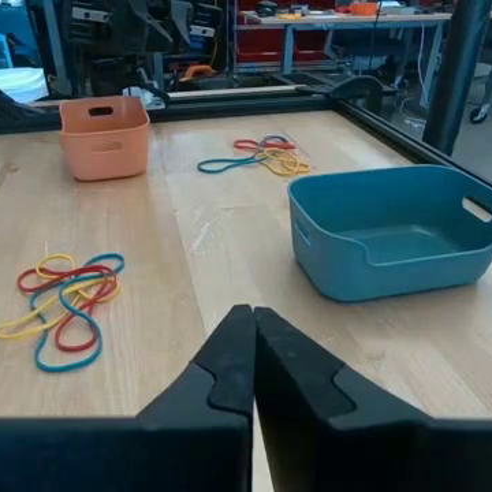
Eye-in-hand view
To push the matt orange plastic basket at (x=104, y=134) off the farther of the photo's left and right edges, which side of it do I poke, left or right? Answer: Left.
Pushing the matt orange plastic basket at (x=104, y=134) from its right side in the image, would it travel toward the middle or the edge of the photo? Answer: The edge.
Suppose a toy car drives from the teal basket at (x=390, y=238) straight to the photo's right side. Does it have to cross the middle of the photo? Answer: No.
